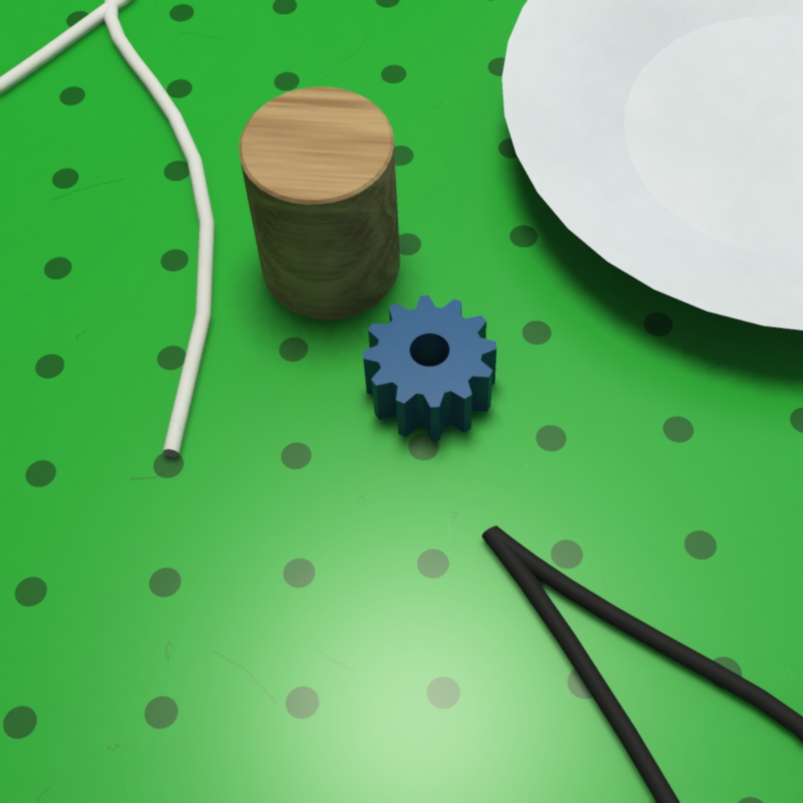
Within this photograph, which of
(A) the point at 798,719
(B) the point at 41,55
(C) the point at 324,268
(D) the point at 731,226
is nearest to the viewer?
(A) the point at 798,719

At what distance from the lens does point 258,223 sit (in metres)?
0.361

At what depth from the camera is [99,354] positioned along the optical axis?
382 millimetres

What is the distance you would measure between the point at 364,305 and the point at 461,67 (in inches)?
3.82

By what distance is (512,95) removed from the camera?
1.303ft

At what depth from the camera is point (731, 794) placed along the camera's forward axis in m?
0.314

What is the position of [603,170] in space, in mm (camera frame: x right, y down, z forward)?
(58, -66, 398)

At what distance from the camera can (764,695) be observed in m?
0.321

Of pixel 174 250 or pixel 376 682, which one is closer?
pixel 376 682

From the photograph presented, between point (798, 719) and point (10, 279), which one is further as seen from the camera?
point (10, 279)

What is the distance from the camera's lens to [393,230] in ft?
1.218

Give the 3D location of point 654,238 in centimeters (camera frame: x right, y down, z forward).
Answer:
(7.0, -4.5, 38.2)

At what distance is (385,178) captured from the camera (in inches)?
13.76

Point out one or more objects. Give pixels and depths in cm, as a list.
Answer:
- cylinder (323, 201): 34.2 cm

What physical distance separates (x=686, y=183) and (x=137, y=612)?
0.643 ft

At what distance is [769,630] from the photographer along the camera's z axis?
0.334 meters

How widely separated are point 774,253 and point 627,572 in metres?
0.106

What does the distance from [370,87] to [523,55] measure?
2.01 inches
